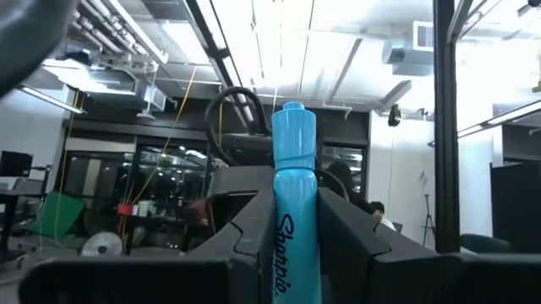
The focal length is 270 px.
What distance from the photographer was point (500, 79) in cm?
321.0

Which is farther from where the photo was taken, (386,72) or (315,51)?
(386,72)

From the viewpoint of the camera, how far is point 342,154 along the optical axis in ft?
16.07

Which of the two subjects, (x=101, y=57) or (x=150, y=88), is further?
(x=150, y=88)

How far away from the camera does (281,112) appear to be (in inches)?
4.20

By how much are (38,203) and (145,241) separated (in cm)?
167.9

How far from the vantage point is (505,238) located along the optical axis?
2216mm

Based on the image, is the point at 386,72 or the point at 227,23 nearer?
the point at 227,23

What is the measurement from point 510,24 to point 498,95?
3.225 feet

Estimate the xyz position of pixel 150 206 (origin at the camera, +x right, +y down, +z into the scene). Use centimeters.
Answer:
(-202.8, 86.3, 452.4)

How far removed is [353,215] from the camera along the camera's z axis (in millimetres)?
80

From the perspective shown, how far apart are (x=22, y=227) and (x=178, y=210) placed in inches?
83.76

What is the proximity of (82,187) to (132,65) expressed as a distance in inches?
98.94

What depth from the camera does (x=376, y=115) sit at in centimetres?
486.4

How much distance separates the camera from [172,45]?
372.3 cm

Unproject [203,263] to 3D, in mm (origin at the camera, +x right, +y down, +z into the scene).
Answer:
(-9, 14, 35)

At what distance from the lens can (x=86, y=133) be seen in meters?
5.05

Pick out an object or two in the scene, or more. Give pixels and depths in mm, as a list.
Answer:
- light-blue marker [292, 210]: 98 mm
